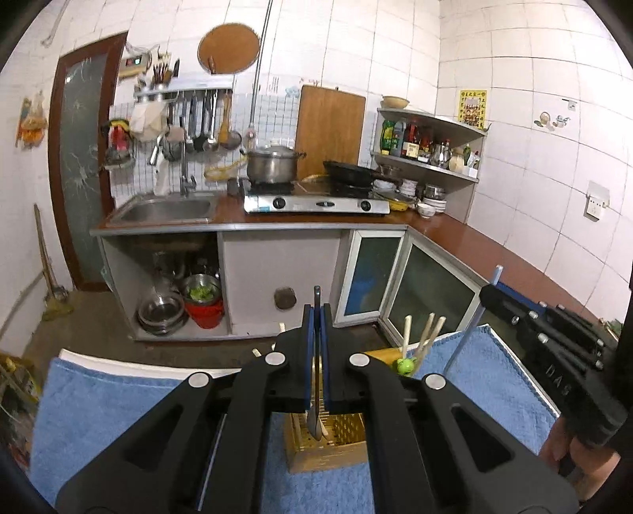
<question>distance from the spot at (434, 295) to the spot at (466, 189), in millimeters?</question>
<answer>832 mm</answer>
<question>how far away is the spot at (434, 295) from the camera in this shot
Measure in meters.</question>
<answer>1.055 m</answer>
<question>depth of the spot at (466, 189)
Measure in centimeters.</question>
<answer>137.7 cm</answer>
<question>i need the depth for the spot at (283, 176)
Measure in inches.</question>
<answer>43.3 in</answer>
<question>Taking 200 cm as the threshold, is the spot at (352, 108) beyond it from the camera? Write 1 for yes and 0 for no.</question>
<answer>0</answer>
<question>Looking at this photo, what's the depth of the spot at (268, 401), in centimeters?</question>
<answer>6.5 cm</answer>
